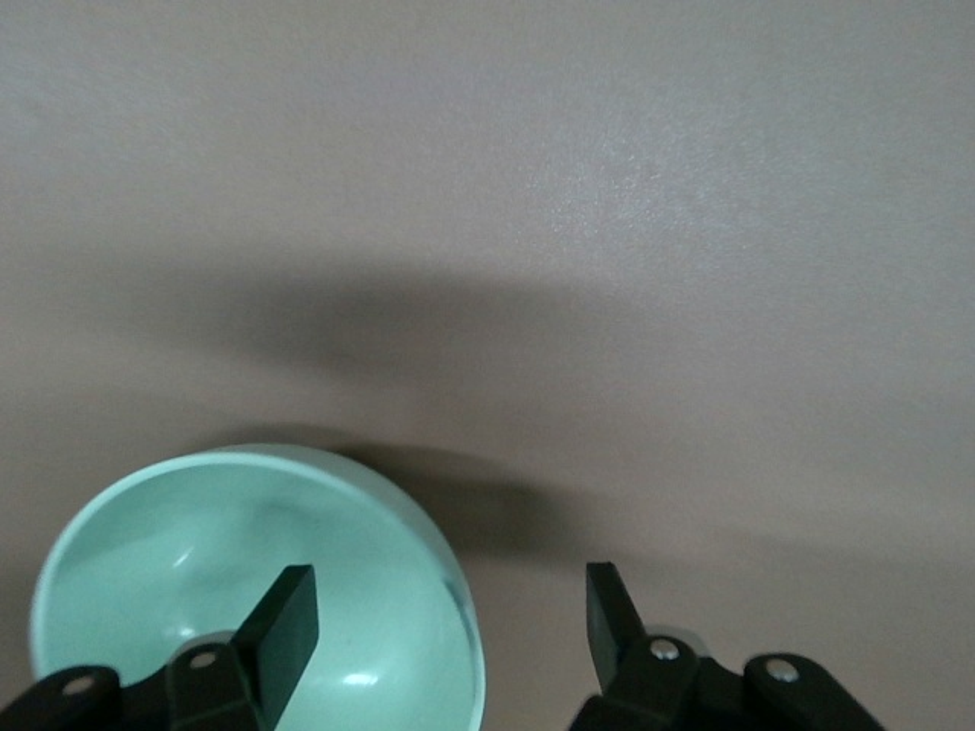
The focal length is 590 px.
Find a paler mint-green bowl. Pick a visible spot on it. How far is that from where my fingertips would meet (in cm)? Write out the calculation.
Where the fingertips would meet: at (452, 582), depth ≈ 16.4 cm
Paler mint-green bowl: at (171, 556), depth ≈ 20.3 cm
Forward = object depth - fingertip depth = 20.3 - 16.4 = 3.9 cm
Right of the fingertips ≈ -10.0 cm
Down from the fingertips ≈ 0.6 cm
Total distance = √(forward² + right² + down²) = √(3.9² + (-10.0)² + 0.6²) = 10.8 cm
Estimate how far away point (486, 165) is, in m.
0.19
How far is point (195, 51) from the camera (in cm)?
18.6
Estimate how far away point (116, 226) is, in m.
0.20
